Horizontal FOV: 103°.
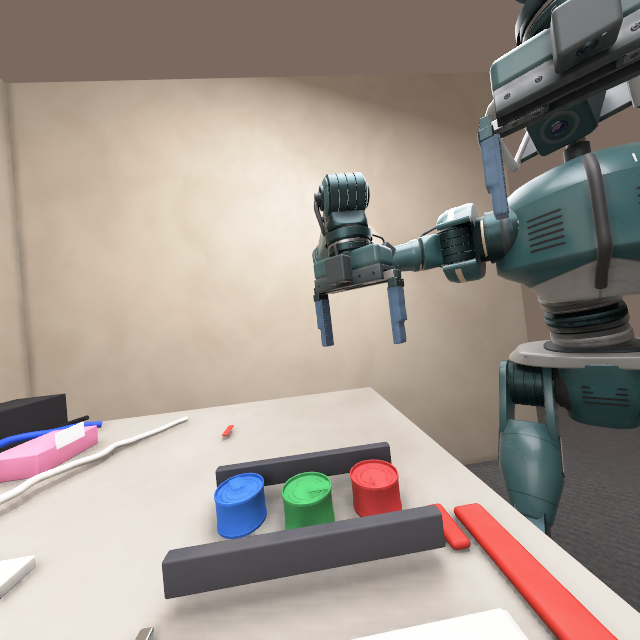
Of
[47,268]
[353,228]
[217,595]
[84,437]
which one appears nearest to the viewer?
[217,595]

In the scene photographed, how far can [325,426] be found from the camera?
0.516 meters

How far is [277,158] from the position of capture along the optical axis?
153.2cm

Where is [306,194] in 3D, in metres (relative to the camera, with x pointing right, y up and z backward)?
(-0.082, 0.766, -1.539)

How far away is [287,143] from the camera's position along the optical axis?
5.051 ft

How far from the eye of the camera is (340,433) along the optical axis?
0.475m

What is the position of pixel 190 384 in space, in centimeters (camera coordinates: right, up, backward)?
(-74.5, -37.1, -145.1)

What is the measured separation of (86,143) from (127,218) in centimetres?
48.6

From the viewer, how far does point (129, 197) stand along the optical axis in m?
1.456

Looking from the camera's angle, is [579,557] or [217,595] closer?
[217,595]

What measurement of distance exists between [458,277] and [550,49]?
0.431 m

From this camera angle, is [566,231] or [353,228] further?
[566,231]

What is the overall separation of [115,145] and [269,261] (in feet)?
3.611

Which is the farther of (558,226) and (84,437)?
(84,437)

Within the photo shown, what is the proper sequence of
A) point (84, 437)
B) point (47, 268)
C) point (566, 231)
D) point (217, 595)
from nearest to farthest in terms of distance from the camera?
1. point (217, 595)
2. point (566, 231)
3. point (84, 437)
4. point (47, 268)

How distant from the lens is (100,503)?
33.8 centimetres

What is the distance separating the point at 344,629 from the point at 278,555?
61mm

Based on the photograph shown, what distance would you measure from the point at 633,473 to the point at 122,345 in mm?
2864

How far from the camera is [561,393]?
22.88 inches

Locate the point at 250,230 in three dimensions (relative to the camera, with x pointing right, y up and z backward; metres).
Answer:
(-0.415, 0.534, -1.505)

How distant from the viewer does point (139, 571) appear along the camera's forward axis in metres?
0.231

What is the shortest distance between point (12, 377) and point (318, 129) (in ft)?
7.144

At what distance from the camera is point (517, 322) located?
5.330 ft
